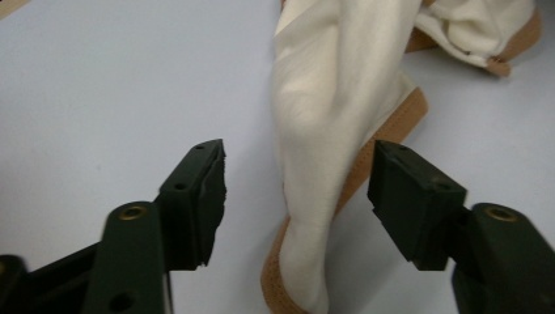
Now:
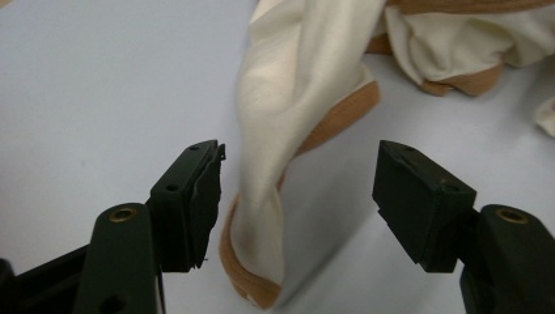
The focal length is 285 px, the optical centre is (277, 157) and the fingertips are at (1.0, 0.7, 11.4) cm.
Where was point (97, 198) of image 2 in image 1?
[112, 201]
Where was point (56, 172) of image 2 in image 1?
[71, 174]
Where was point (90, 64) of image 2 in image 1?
[106, 65]
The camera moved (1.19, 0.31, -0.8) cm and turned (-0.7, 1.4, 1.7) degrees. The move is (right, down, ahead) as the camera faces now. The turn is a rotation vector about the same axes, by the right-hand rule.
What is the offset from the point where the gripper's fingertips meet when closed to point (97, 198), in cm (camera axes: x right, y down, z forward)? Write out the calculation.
In image 1: (112, 201)
Lens distortion: small
Without the rotation = (112, 201) rotated by (0.7, -1.4, -1.7) degrees = (104, 203)
Disparity in x = 104 - 97 = 7 px, too small to triangulate
Depth ≈ 16.1 cm
Right of the camera = (x - centre x) × depth / focal length = (97 - 277) × 16.1 / 285 = -10.2 cm
Down from the camera = (y - centre y) × depth / focal length = (198 - 157) × 16.1 / 285 = 2.3 cm
Offset = (right, down, depth) - fingertips = (-10.2, 2.3, 16.1) - (1.0, 0.7, 11.4) = (-11.2, 1.6, 4.7) cm
Would closing now pinch that exact spot? no
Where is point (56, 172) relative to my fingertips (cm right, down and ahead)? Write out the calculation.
In image 1: (71, 174)
Lens distortion: small
Without the rotation = (71, 174) rotated by (0.7, -1.4, -1.7) degrees = (61, 177)
Disparity in x = 61 - 56 = 5 px, too small to triangulate
Depth ≈ 17.4 cm
Right of the camera = (x - centre x) × depth / focal length = (56 - 277) × 17.4 / 285 = -13.5 cm
Down from the camera = (y - centre y) × depth / focal length = (172 - 157) × 17.4 / 285 = 0.9 cm
Offset = (right, down, depth) - fingertips = (-13.5, 0.9, 17.4) - (1.0, 0.7, 11.4) = (-14.5, 0.2, 6.0) cm
Would closing now pinch that exact spot? no
